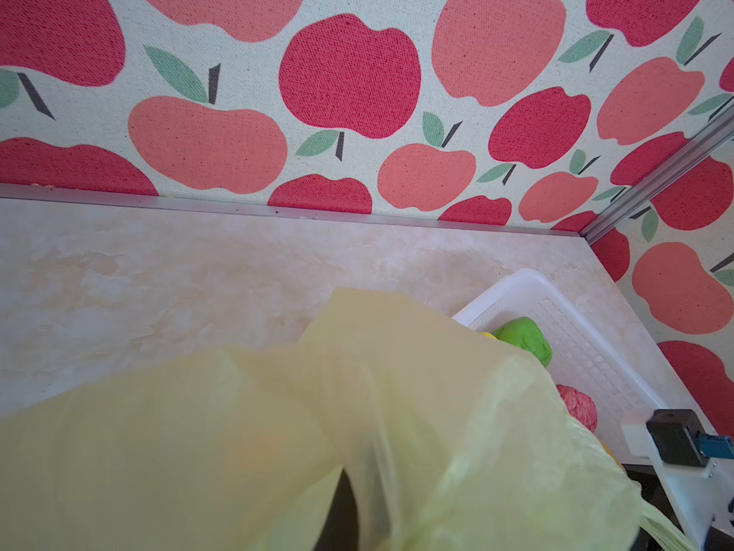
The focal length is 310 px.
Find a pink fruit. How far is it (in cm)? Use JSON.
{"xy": [348, 67], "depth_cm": 37.8}
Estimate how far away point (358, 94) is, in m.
0.41
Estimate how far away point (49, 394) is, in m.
0.28
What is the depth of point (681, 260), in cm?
64.5
